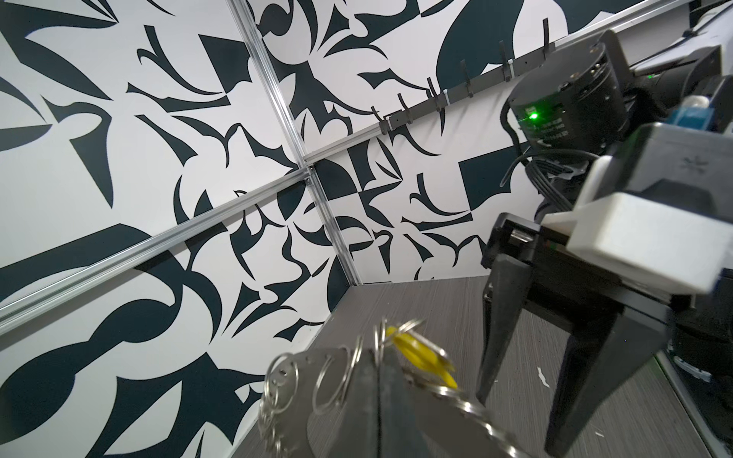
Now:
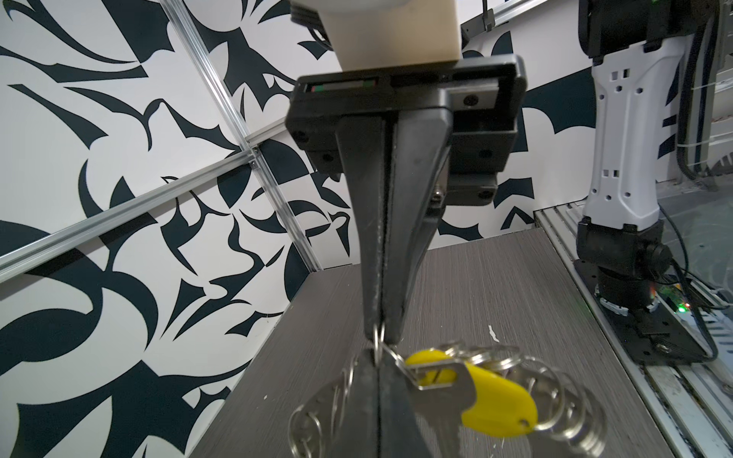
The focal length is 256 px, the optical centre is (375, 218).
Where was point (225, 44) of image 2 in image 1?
[293, 75]
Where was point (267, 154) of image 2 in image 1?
[321, 172]
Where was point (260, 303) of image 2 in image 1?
[305, 312]
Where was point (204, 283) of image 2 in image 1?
[260, 288]
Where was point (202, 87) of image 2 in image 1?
[271, 112]
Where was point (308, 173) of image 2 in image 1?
[356, 191]
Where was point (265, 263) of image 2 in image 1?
[311, 274]
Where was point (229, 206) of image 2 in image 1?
[285, 219]
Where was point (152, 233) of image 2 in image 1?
[223, 240]
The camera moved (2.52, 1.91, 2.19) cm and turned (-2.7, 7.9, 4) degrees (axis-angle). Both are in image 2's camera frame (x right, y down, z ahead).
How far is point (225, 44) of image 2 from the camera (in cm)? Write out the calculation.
Match in image 1: (293, 75)
Lens distortion: small, but non-square pixels can throw off triangulation
Estimated depth: about 68.6 cm
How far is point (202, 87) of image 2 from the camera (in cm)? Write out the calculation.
Match in image 1: (271, 112)
Lens distortion: small, but non-square pixels can throw off triangulation
Estimated depth: about 69.9 cm
